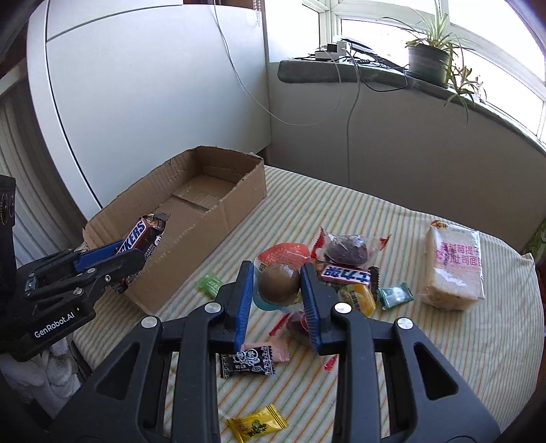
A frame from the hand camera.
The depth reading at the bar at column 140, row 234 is 15 cm.
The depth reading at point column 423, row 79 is 37 cm.
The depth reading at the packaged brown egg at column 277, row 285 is 11 cm.
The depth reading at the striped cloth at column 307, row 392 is 14 cm.
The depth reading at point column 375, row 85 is 45 cm.
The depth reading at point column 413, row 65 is 39 cm.
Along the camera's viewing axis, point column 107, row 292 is 21 cm out.
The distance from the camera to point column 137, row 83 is 28 cm.
